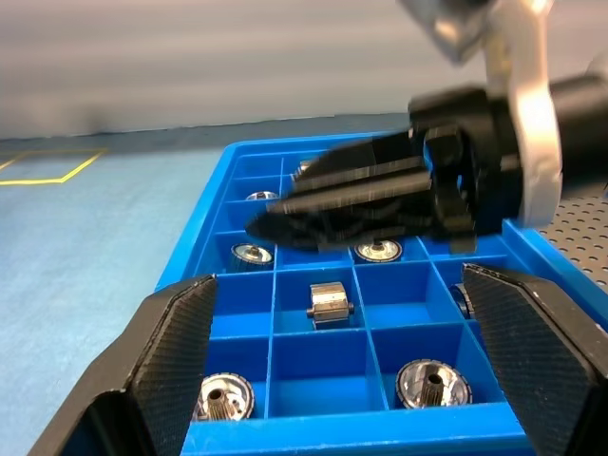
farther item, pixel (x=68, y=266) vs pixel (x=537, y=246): Pixel (x=68, y=266).
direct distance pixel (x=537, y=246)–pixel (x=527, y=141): 15.6 cm.
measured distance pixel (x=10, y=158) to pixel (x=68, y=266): 45.0 cm.
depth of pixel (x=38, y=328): 28.2 cm.
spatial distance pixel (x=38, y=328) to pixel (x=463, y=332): 30.4 cm.
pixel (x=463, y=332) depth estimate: 21.3 cm.
